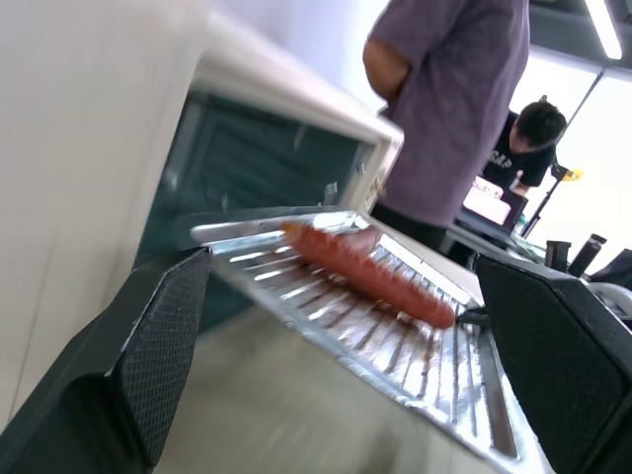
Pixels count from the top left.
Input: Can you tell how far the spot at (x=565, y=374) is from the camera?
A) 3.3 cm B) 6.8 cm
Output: B)
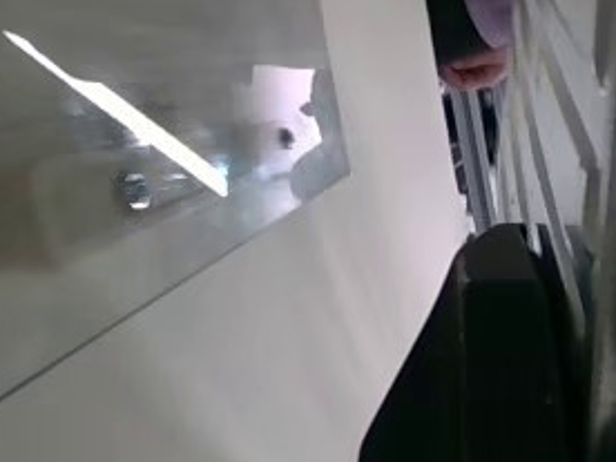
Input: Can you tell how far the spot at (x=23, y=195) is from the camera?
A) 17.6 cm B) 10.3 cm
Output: A)
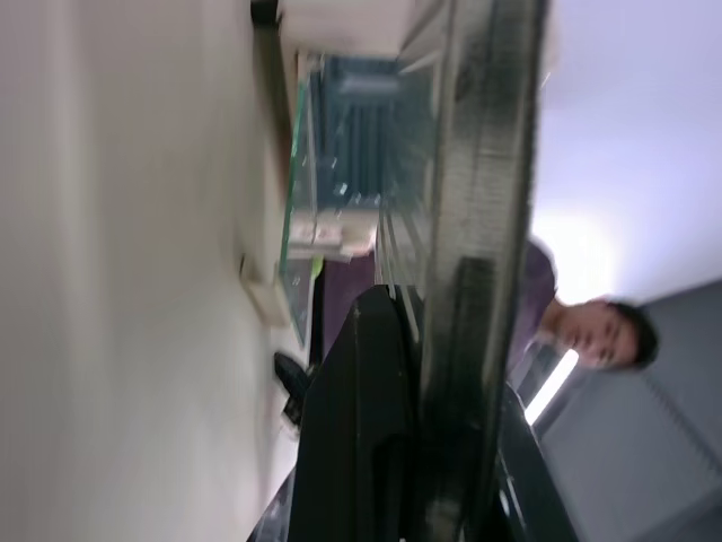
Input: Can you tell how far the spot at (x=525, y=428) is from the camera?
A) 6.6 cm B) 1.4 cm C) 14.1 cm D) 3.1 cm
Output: A)
